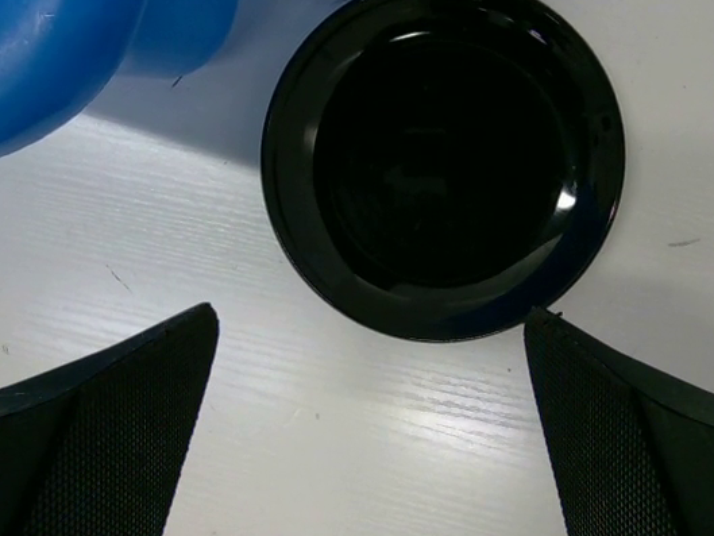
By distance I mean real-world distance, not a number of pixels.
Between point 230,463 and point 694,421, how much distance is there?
0.247 m

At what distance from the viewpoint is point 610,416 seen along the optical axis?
9.0cm

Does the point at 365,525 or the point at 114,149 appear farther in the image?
the point at 365,525

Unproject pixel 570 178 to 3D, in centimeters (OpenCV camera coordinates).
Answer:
(9.0, -3.8, 21.6)

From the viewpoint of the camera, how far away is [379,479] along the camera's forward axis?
26.9 centimetres

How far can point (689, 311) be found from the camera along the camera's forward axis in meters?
0.234

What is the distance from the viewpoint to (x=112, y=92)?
241mm

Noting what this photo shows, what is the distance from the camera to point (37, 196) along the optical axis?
256 millimetres

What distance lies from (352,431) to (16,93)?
209 mm

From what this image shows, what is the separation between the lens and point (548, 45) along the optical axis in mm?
202

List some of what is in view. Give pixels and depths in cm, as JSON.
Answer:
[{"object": "black dish", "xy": [443, 151], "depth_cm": 22.3}]

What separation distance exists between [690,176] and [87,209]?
0.275 m

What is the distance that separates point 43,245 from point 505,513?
0.859 feet

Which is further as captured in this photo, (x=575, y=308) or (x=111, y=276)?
(x=111, y=276)

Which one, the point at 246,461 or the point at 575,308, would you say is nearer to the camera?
the point at 575,308

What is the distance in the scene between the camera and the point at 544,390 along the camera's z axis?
0.424 ft

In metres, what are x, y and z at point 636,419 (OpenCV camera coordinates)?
(0.044, 0.024, 0.080)

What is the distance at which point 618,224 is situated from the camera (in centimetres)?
23.0
